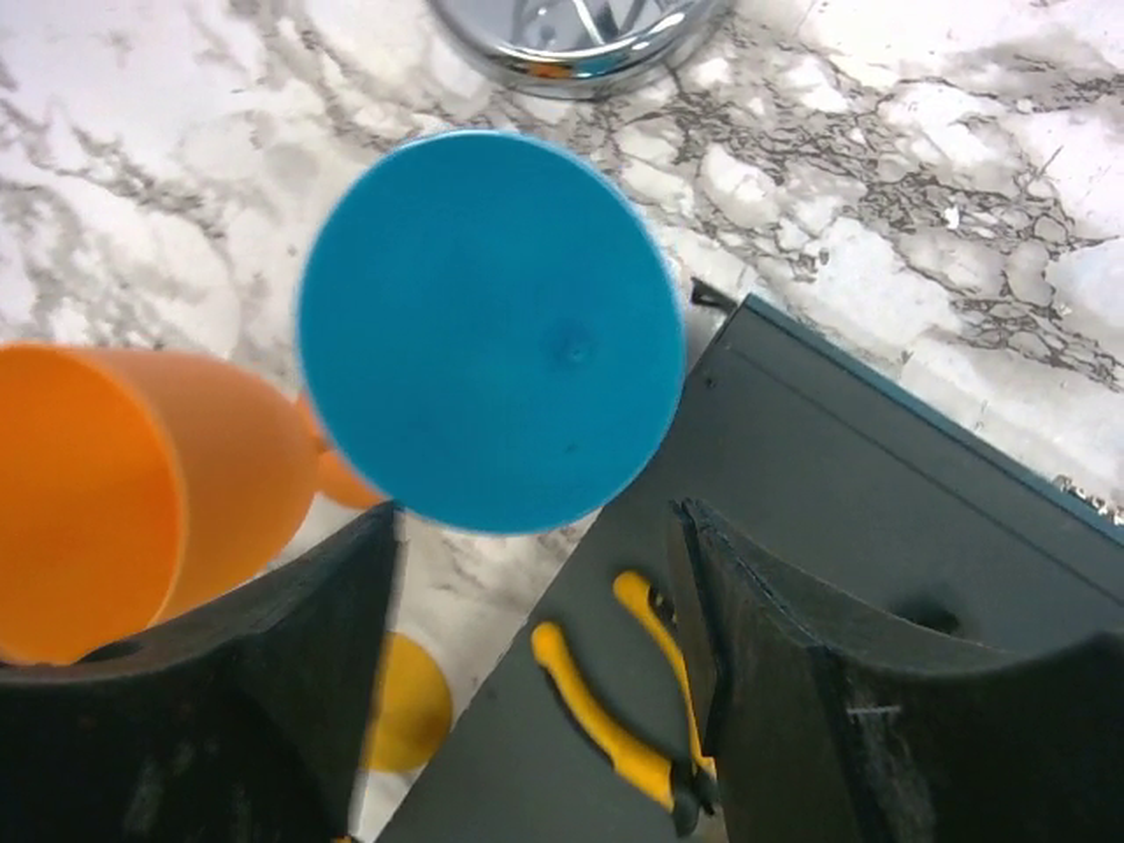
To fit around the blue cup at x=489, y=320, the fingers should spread 8.4 cm.
